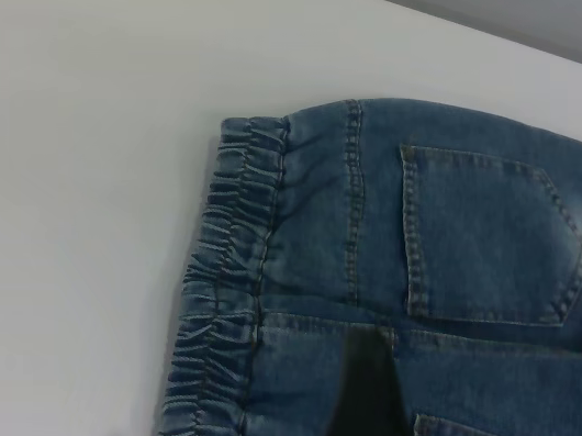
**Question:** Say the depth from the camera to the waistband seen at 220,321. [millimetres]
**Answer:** 354 mm

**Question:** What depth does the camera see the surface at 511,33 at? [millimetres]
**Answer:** 594 mm

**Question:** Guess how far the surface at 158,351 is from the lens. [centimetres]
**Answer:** 36.0 cm

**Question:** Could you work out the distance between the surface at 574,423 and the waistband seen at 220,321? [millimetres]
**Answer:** 218 mm

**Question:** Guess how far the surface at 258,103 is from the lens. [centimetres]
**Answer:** 44.8 cm

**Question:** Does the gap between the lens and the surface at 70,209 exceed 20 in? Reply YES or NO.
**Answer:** NO

